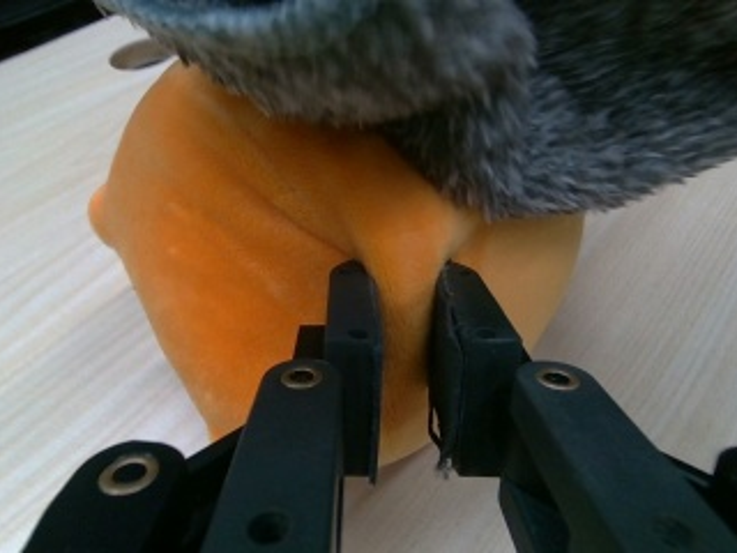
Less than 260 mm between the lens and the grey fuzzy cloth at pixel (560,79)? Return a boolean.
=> True
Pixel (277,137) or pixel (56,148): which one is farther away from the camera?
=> I think pixel (56,148).
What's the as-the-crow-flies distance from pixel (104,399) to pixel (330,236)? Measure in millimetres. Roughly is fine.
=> It comes to 127 mm.
